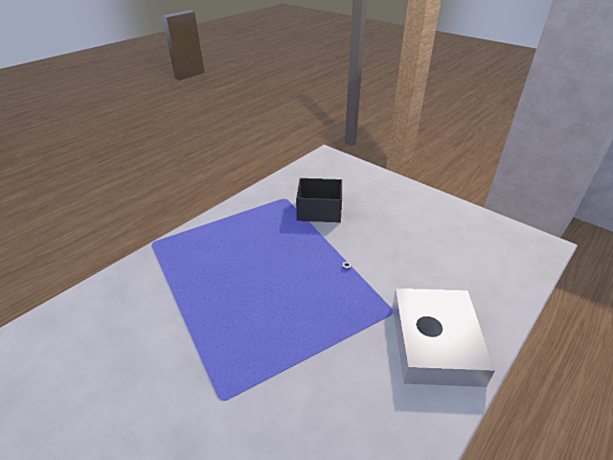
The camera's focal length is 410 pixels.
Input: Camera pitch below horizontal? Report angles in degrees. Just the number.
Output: 39
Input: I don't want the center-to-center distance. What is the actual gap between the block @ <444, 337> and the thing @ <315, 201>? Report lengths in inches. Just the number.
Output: 8.0
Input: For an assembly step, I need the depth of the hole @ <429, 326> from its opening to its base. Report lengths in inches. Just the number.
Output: 1.0
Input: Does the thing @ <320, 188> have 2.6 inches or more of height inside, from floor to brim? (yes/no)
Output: No.
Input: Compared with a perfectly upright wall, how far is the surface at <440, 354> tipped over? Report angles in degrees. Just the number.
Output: 90
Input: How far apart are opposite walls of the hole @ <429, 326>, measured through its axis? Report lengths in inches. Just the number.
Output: 1.4
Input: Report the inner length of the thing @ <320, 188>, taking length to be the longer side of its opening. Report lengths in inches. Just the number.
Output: 3.0
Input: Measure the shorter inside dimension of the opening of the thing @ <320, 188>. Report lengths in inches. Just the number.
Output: 2.5
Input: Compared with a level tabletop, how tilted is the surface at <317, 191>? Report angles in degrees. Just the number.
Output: 90
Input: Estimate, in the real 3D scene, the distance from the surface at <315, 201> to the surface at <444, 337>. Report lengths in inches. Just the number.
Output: 12.6
